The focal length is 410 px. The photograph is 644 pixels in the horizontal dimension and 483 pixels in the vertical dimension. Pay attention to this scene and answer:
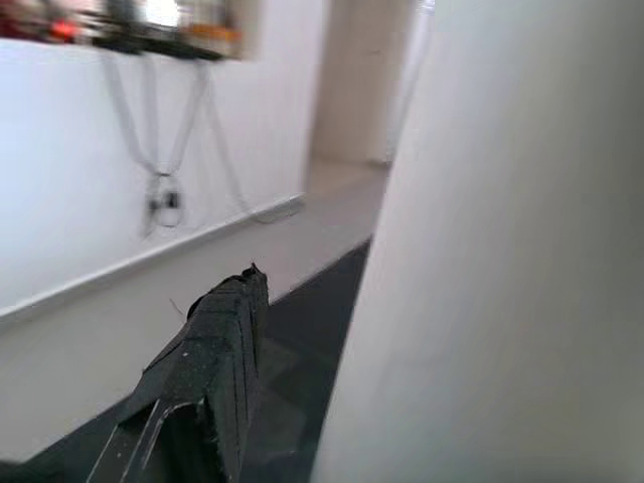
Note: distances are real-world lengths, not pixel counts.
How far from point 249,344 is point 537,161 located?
0.063 m

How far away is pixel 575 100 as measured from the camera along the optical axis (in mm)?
44

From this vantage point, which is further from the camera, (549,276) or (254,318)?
(254,318)

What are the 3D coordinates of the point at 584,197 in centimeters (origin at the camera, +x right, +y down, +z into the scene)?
(2.9, -0.4, 4.5)

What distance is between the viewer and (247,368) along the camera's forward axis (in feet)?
0.264

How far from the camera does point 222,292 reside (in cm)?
8.8

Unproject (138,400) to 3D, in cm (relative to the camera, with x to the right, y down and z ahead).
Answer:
(-2.9, 2.6, 6.3)

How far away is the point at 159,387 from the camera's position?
6.4 centimetres

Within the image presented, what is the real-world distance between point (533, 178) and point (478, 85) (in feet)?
0.041

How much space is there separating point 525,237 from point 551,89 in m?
0.017

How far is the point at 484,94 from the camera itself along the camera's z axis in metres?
0.047

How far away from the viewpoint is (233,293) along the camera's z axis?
8.8cm

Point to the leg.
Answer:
[502,262]

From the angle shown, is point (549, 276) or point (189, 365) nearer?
point (549, 276)

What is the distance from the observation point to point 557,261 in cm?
4.6

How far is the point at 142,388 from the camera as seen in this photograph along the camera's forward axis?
2.57 inches
